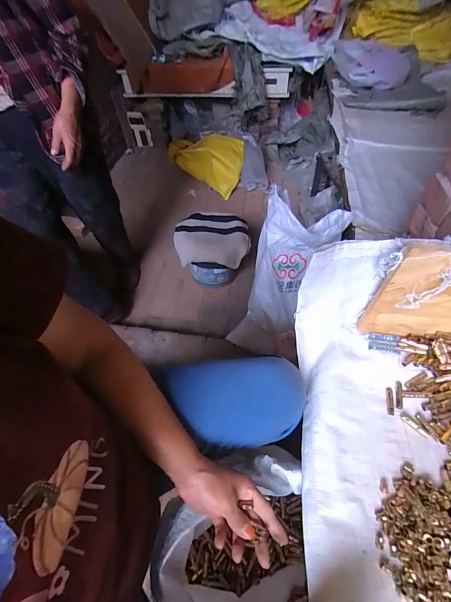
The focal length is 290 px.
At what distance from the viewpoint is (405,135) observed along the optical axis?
1275 mm

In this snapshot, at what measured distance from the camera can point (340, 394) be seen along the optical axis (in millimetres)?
453

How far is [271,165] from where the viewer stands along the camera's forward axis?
1.772 meters

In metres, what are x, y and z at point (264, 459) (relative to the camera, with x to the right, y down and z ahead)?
(0.062, 0.250, 0.453)

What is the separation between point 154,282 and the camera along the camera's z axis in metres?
1.392

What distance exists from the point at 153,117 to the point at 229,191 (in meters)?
0.555

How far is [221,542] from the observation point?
35.5 centimetres

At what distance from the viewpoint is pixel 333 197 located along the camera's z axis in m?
1.294

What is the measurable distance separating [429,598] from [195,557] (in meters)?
0.402

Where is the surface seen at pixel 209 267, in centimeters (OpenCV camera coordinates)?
(-6.9, -14.1, 122.2)

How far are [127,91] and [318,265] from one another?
1.501 m

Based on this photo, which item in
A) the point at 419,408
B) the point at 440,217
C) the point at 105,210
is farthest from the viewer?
the point at 105,210

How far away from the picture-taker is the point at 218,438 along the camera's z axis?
41.4 centimetres

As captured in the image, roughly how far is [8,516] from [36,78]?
2.652ft

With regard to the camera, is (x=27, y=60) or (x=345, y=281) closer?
(x=345, y=281)

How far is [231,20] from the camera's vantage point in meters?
1.085

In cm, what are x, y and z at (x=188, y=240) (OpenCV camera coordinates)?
(-15.0, -24.6, 117.5)

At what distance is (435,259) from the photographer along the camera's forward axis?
1.212ft

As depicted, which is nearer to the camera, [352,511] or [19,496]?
[19,496]

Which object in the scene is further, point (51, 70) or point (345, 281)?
point (51, 70)

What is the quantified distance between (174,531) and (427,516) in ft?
1.047

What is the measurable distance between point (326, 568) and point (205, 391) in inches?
9.63

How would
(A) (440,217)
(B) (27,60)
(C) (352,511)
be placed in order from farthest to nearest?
(B) (27,60), (A) (440,217), (C) (352,511)
